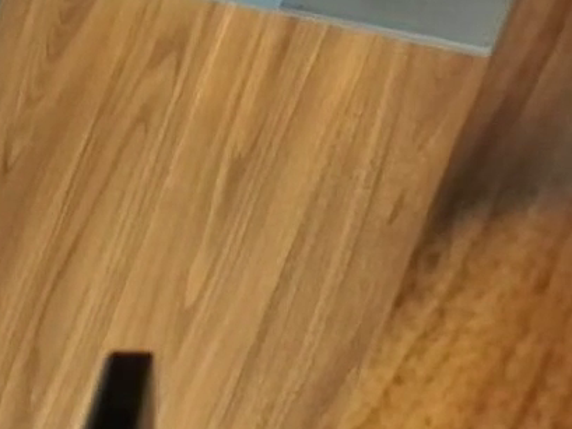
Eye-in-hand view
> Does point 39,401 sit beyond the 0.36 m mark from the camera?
yep
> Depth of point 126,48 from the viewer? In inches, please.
30.0 in
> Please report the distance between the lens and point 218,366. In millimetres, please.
632 mm
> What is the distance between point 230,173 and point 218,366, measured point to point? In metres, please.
0.126 m
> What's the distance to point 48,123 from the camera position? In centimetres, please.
79.9 cm
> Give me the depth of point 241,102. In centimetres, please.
67.7 cm
